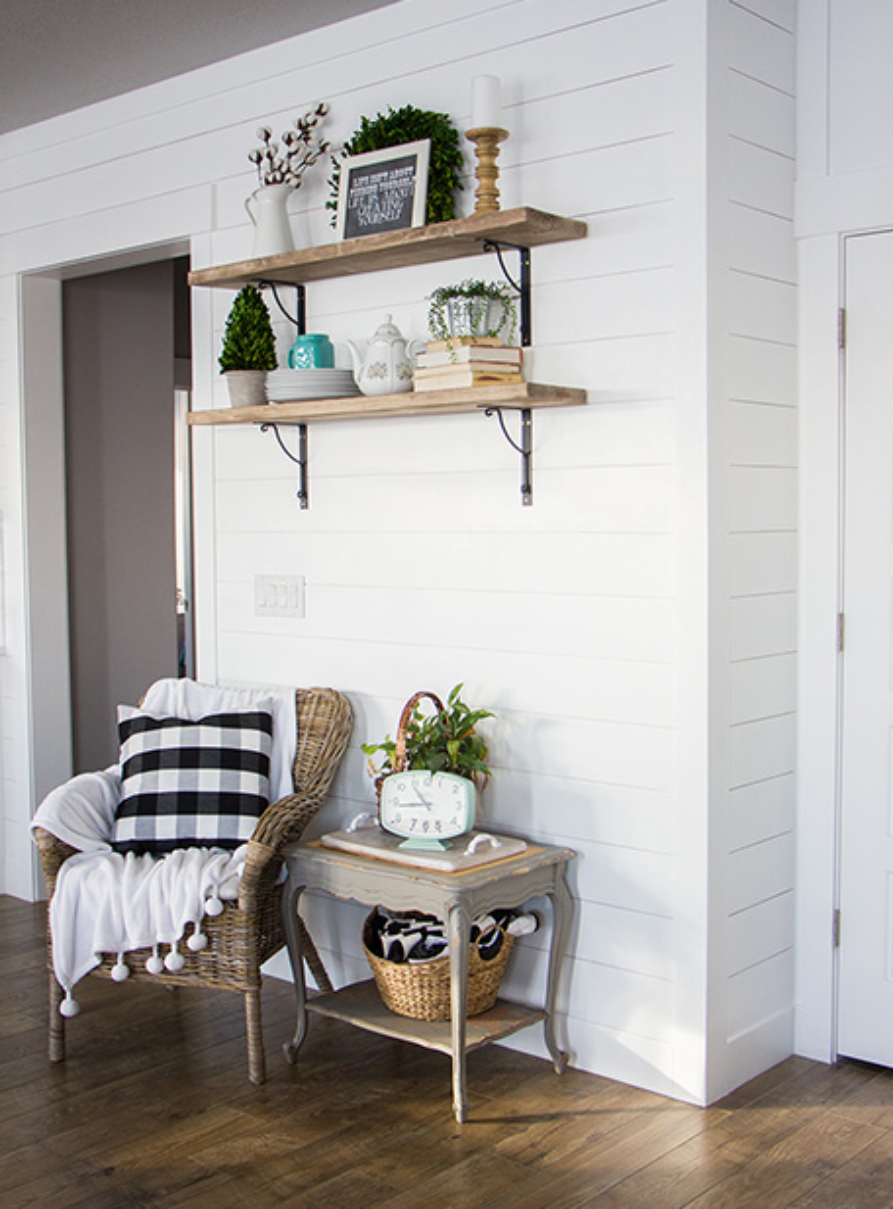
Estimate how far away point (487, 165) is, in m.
3.027
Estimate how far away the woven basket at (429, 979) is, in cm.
302.5
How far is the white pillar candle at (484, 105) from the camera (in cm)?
298.6
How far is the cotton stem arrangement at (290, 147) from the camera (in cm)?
357.6
